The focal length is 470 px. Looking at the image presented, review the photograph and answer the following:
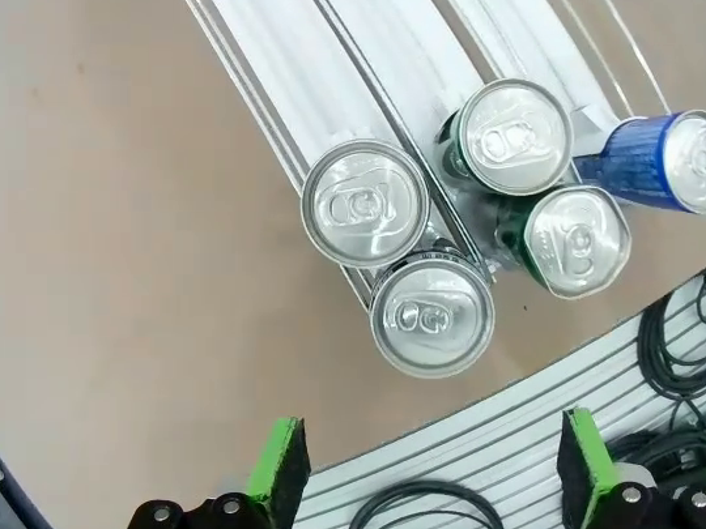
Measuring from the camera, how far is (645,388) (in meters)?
0.495

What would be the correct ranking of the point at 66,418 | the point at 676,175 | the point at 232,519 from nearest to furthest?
the point at 232,519 < the point at 676,175 < the point at 66,418

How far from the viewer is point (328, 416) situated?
1.229ft

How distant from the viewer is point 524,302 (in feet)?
1.135

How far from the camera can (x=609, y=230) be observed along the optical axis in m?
0.194

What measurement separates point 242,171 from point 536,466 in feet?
1.594

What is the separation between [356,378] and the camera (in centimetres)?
36.7

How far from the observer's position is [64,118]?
13.77 inches

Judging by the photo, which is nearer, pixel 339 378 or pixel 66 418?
pixel 339 378

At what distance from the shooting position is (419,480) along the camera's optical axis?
21.40 inches

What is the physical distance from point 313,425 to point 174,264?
0.173 metres

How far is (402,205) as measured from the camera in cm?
19.3

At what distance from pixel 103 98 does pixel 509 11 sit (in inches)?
12.95

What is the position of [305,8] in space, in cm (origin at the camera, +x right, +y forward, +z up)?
(-3.6, 31.4, 18.9)

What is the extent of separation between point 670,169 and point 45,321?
1.628 ft

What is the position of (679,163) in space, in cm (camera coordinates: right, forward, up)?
(15.5, 18.5, 4.9)

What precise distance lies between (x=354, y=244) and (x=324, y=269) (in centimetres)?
15.7

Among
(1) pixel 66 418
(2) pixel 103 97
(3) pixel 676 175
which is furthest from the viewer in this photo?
(1) pixel 66 418

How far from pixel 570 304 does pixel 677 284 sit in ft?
0.337

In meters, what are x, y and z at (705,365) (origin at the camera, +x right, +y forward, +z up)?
(0.452, 0.480, -0.125)

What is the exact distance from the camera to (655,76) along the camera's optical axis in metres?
0.306

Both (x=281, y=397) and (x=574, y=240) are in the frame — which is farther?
(x=281, y=397)
